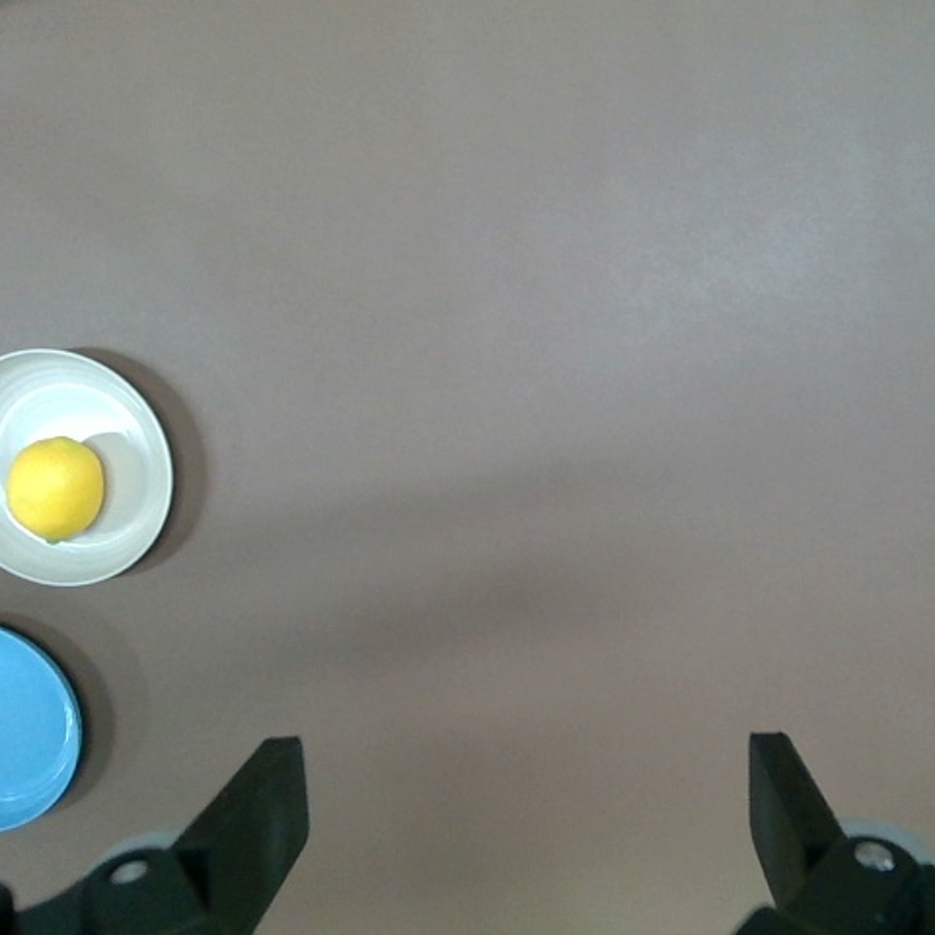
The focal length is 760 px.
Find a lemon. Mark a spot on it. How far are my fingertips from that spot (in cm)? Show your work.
Where the fingertips would meet: at (529, 745), depth: about 16.4 cm
Lemon: at (57, 472), depth: about 59.9 cm
Ahead = object depth - fingertip depth = 59.9 - 16.4 = 43.5 cm
Right of the fingertips: about -40.8 cm
Down from the fingertips: about -5.8 cm
Distance = sqrt(ahead^2 + right^2 + down^2) = sqrt(43.5^2 + (-40.8)^2 + (-5.8)^2) = 59.9 cm
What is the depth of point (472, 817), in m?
0.670
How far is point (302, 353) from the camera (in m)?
0.619
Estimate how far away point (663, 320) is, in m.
0.597
